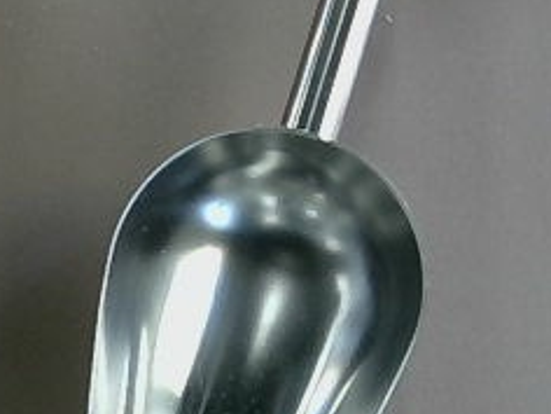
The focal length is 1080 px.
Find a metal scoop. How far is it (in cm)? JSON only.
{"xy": [264, 272], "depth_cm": 34.4}
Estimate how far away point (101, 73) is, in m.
0.385
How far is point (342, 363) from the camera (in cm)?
33.3
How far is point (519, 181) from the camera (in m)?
0.375
